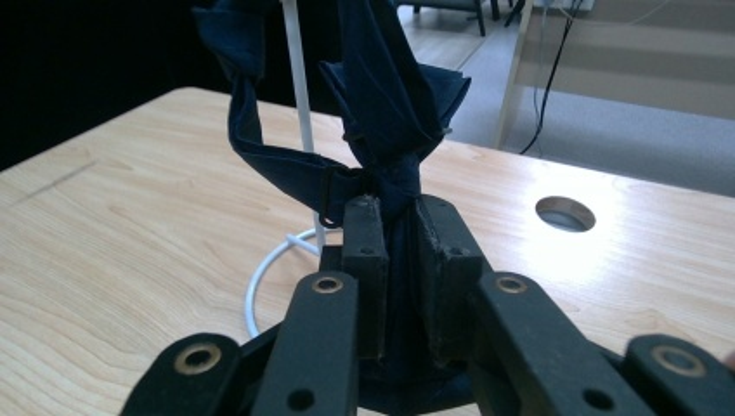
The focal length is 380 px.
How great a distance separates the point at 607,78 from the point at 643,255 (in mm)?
1187

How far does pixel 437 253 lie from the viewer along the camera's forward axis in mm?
77

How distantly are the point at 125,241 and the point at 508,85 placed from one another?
138.0 centimetres

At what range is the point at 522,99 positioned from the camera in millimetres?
1393

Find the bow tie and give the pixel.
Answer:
(390, 104)

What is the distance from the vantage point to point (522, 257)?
0.296 meters

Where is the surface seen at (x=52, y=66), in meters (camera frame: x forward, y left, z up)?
(0.938, 0.786, 0.353)

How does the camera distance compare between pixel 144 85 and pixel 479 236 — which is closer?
pixel 479 236

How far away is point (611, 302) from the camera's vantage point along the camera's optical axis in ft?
0.857

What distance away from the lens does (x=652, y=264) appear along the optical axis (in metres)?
0.286

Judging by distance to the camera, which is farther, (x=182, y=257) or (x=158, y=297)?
(x=182, y=257)

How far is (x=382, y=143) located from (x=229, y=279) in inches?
8.59

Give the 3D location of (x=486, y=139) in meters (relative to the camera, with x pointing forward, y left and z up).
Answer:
(1.703, -0.541, 0.307)

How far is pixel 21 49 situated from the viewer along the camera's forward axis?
2.866 ft

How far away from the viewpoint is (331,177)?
0.112 metres

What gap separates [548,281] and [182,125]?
0.447m

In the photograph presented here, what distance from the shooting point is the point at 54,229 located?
0.331 metres

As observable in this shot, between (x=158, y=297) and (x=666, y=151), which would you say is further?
(x=666, y=151)
